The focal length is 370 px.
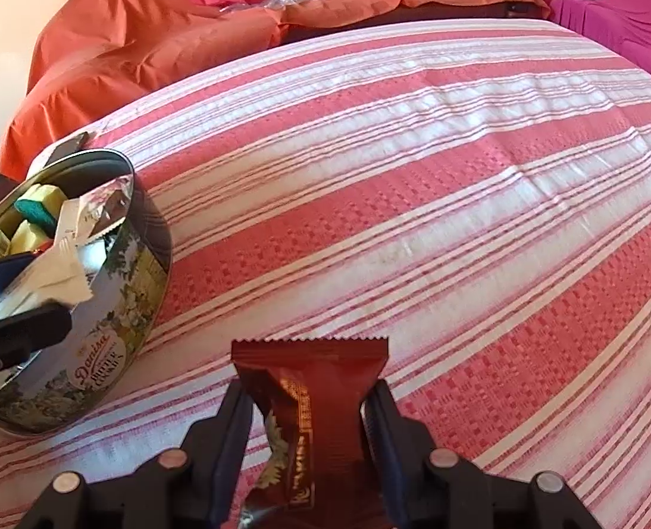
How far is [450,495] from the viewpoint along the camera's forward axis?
0.06 m

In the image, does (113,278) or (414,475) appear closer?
(414,475)

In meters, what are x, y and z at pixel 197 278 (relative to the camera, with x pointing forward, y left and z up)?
(0.258, 0.094, -0.010)

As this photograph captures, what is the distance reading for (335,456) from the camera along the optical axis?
0.276ft

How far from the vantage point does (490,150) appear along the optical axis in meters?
0.32

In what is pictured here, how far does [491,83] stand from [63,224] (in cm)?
52.0

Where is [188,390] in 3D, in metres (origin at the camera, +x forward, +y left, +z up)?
(0.204, 0.085, -0.077)

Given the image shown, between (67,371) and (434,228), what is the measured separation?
0.881 feet

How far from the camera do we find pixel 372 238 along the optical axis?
10.39 inches

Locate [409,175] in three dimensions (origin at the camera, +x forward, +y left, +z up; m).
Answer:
(0.305, -0.072, 0.078)

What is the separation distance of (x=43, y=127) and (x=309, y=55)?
80.3 centimetres

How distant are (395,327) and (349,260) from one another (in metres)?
0.06

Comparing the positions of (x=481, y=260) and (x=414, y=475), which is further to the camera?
(x=481, y=260)

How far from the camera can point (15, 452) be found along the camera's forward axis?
0.17 metres

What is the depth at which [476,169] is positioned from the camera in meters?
0.30

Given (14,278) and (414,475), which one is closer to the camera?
(414,475)

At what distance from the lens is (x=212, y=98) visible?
1.499 ft

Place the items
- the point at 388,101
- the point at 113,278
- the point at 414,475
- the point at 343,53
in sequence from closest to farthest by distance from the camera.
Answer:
the point at 414,475 → the point at 113,278 → the point at 388,101 → the point at 343,53

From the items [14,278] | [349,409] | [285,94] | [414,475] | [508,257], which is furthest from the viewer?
[285,94]

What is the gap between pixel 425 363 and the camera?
0.20 m

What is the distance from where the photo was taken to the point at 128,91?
2.710 feet

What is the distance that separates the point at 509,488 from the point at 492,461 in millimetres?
117

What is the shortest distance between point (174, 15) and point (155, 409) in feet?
4.79
